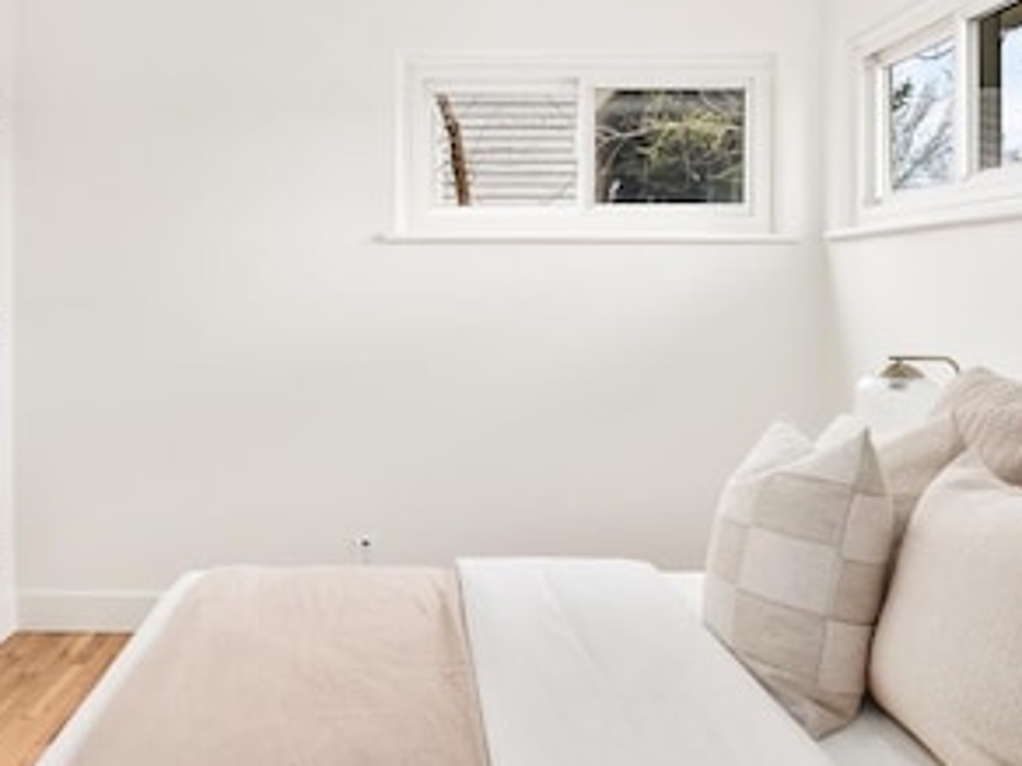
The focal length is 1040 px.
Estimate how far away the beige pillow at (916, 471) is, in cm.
189.3
